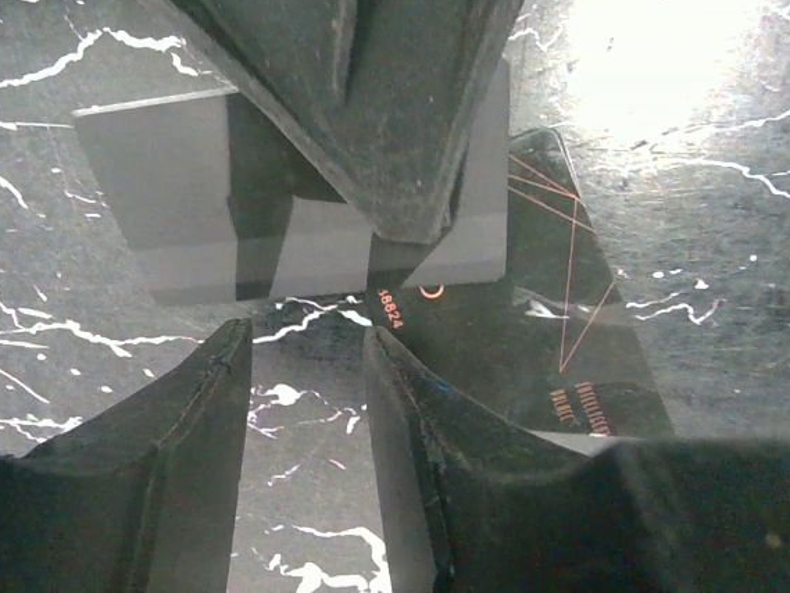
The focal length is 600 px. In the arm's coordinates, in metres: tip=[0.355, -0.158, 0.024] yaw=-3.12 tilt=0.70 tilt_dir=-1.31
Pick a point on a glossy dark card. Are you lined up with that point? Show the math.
Glossy dark card: at (526, 339)
Spot straight below the gripper: (309, 329)
Error right in the image: about 0.054 m
Error up in the image: about 0.001 m
Image right, in the arm's axes = (cos(yaw), sin(yaw)) = (cos(-3.12), sin(-3.12)) = (-1.000, -0.022)
Image up, in the arm's axes = (-sin(yaw), cos(yaw)) = (0.022, -1.000)
Move = error right * image right + error up * image up = 0.054 * (-1.000, -0.022) + 0.001 * (0.022, -1.000) = (-0.054, -0.002) m
Target = tip + move = (0.355, -0.158) + (-0.054, -0.002) = (0.301, -0.160) m
Distance to move = sqrt((-0.054)^2 + (-0.002)^2) = 0.054 m
Lined up (within 0.02 m)? 0.054 >= 0.02, so no
